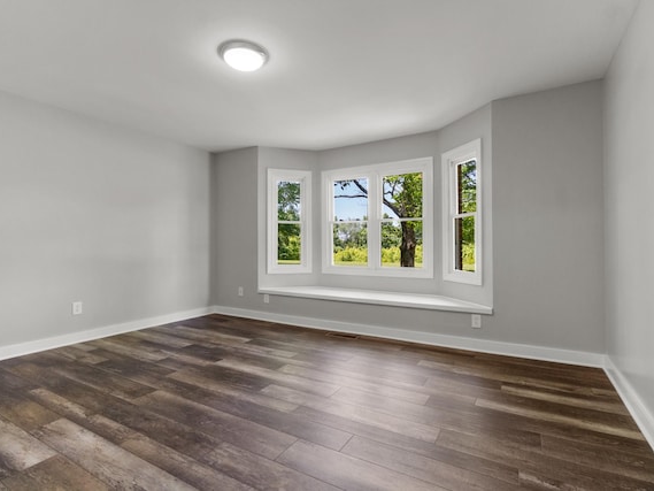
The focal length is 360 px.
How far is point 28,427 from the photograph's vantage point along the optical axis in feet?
6.72

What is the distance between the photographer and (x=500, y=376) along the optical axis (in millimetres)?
2861

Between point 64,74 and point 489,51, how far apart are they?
3338 millimetres

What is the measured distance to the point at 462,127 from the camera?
3.94 m

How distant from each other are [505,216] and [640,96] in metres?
1.44

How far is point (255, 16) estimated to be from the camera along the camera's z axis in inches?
86.3

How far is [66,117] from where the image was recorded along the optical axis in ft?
12.0

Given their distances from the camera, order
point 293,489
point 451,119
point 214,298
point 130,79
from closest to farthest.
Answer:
1. point 293,489
2. point 130,79
3. point 451,119
4. point 214,298

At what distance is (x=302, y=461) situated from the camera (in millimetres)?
1754

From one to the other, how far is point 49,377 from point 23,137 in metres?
2.26

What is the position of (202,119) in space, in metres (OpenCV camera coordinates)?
(-1.39, -1.41, 3.97)

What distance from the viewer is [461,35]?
7.88 feet

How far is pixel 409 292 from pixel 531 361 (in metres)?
1.64

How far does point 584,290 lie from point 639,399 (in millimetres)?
1129

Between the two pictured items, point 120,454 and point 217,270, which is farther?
point 217,270

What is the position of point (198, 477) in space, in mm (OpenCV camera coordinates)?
(-588, 1060, 1620)

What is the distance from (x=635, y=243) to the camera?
223 centimetres

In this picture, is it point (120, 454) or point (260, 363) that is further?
point (260, 363)

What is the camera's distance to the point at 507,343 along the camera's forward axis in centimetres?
339

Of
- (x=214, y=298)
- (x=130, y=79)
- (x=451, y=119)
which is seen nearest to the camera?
(x=130, y=79)

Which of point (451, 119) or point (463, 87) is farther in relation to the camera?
point (451, 119)

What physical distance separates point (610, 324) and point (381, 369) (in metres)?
1.86

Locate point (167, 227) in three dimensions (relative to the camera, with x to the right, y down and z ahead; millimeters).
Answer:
(-2133, -244, 4732)
